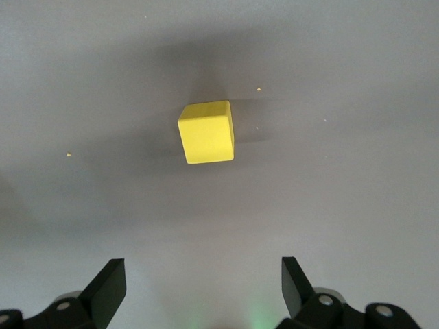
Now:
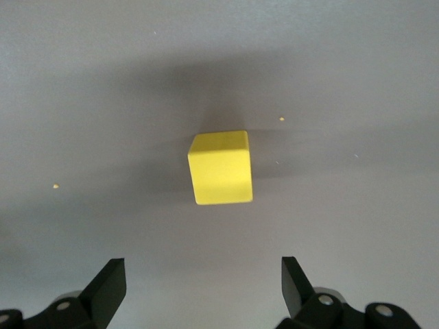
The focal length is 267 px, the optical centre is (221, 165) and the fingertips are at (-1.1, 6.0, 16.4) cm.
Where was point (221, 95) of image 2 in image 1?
[205, 70]
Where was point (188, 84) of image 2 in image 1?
[177, 61]
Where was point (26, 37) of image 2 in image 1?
[35, 24]
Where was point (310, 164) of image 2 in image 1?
[285, 128]
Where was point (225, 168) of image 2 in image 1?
[209, 133]
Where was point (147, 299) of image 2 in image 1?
[152, 253]
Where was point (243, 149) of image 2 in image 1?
[224, 116]
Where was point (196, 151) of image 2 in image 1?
[184, 119]
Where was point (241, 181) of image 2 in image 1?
[224, 143]
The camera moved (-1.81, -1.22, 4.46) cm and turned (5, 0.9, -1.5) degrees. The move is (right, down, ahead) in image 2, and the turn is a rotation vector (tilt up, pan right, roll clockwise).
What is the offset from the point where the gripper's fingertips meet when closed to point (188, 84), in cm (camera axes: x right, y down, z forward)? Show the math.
Match in image 1: (177, 61)
Lens distortion: small
With the camera's turn undone = (177, 61) rotated by (-5, -0.9, 1.5) degrees = (176, 86)
Parallax in x = 176 − 188 = -12 px
Pixels from centre = 176 − 221 = -45 px
Depth = (focal length × move right − pixels from centre × move ahead) ÷ parallax = (267 × (-1.81) − (-45) × 4.46) ÷ (-12) = (-483.27 − (-200.7)) ÷ (-12) = -282.57 ÷ (-12) = 23.5 cm
Right of the camera = (x − centre x) × depth ÷ focal length = (188 − 221) × 23.5 ÷ 267 = -2.9 cm
Down from the camera = (y − centre y) × depth ÷ focal length = (84 − 165) × 23.5 ÷ 267 = -7.1 cm
From the fingertips = (right, down, depth) − fingertips = (-2.9, -7.1, 23.5) − (-1.1, 6.0, 16.4) = (-1.8, -13.1, 7.1) cm
Between the fingers? no
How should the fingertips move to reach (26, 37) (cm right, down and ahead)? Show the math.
Match in image 1: (35, 24)
Lens distortion: small
With the camera's turn undone = (35, 24) rotated by (-5, -0.9, 1.5) degrees = (40, 47)
Parallax in x = 40 − 26 = 14 px
Pixels from centre = 40 − 221 = -181 px
Depth = (focal length × move right − pixels from centre × move ahead) ÷ parallax = (267 × (-1.81) − (-181) × 4.46) ÷ 14 = (-483.27 − (-807.26)) ÷ 14 = 323.99 ÷ 14 = 23.1 cm
Right of the camera ≈ -17.1 cm
Down from the camera ≈ -11.3 cm
From the fingertips = (right, down, depth) − fingertips = (-17.1, -11.3, 23.1) − (-1.1, 6.0, 16.4) = (-16.0, -17.3, 6.7) cm
Between the fingers? no
